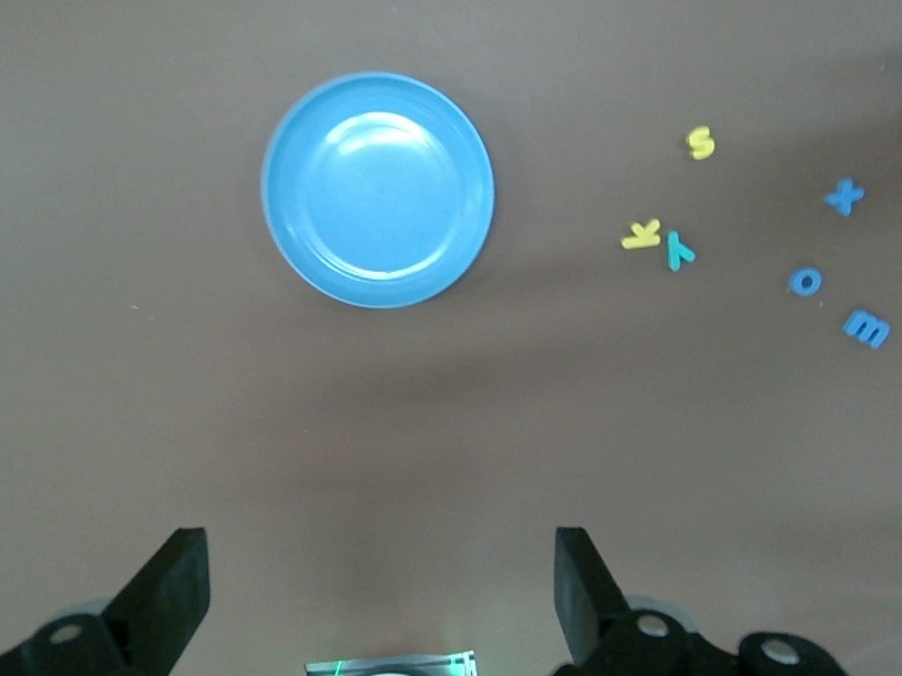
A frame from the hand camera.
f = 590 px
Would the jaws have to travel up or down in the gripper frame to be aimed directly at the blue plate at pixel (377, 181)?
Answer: up
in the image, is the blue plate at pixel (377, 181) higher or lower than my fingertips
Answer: higher
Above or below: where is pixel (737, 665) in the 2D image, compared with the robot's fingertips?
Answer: below
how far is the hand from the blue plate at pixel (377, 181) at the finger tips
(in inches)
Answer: 15.7 inches
